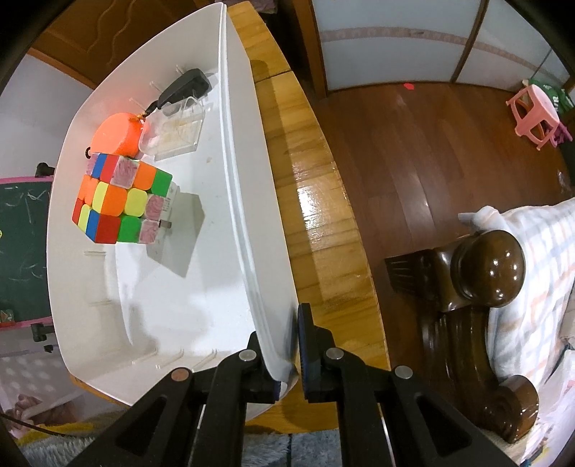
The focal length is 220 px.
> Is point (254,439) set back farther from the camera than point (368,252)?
no
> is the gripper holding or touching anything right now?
it looks like its black fingers are at the edge of the white bin.
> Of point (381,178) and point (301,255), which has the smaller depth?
point (301,255)
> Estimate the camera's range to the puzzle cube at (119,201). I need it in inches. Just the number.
4.0
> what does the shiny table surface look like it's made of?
varnished wood
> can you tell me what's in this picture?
a white open bin with a few small items in it, including a colourful puzzle cube, sits on a shiny wooden table, with a brown floor, dark carved furniture and a small pink stool nearby.
